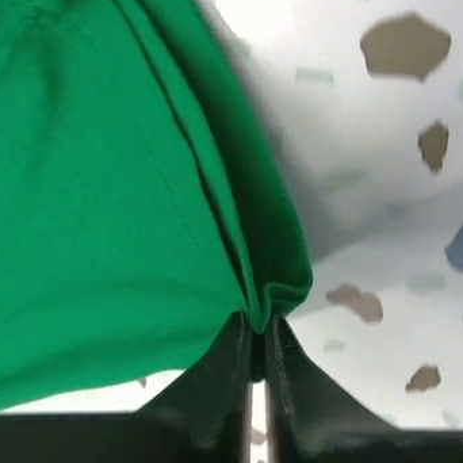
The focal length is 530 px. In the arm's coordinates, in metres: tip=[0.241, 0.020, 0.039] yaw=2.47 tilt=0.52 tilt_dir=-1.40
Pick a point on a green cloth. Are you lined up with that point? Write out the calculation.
Green cloth: at (56, 203)
Where the gripper would land: (282, 286)
Gap right in the picture ≈ -0.095 m
Gap up in the picture ≈ 0.007 m
Picture right, in the arm's axes = (cos(yaw), sin(yaw)) = (cos(2.47), sin(2.47)) = (-0.783, 0.622)
Picture up, in the arm's axes = (-sin(yaw), cos(yaw)) = (-0.622, -0.783)
Move = gap right × picture right + gap up × picture up = -0.095 × (-0.783, 0.622) + 0.007 × (-0.622, -0.783) = (0.070, -0.065) m
Goal = tip + move = (0.241, 0.020) + (0.070, -0.065) = (0.311, -0.045) m
Distance to move = √(0.070² + (-0.065)²) = 0.096 m
Lined up (within 0.02 m)? 0.096 ≥ 0.02, so no
